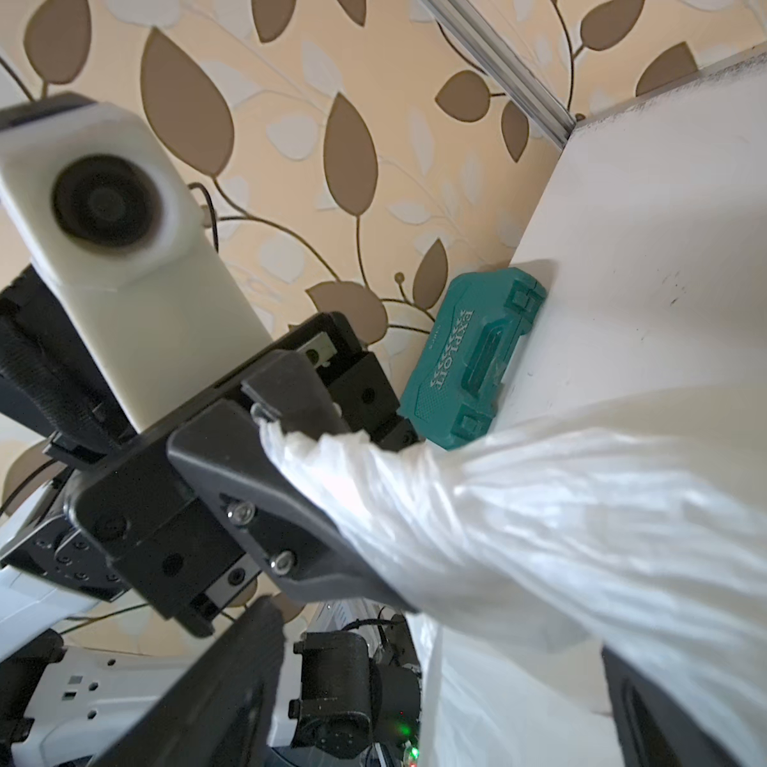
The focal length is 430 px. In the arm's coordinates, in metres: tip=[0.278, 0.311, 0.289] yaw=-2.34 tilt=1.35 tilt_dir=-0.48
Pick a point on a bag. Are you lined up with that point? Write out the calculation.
Bag: pixel (343, 464)
Where the gripper would land, going straight down: (437, 620)
Gap right in the picture ≈ 0.014 m (measured in the arm's xy plane; from this camera angle, the point appears left of the landing spot)
Gap up in the picture ≈ 0.017 m
Picture right, in the arm's axes = (cos(yaw), sin(yaw)) = (cos(-2.34), sin(-2.34)) = (-0.696, -0.718)
Picture up, in the arm's axes = (-sin(yaw), cos(yaw)) = (0.718, -0.696)
Move = gap right × picture right + gap up × picture up = 0.014 × (-0.696, -0.718) + 0.017 × (0.718, -0.696) = (0.002, -0.022) m
New position = tip + move = (0.278, 0.311) + (0.002, -0.022) = (0.280, 0.289) m
Length of the move = √(0.002² + (-0.022)²) = 0.022 m
Lined up (within 0.02 m)? 0.022 ≥ 0.02, so no
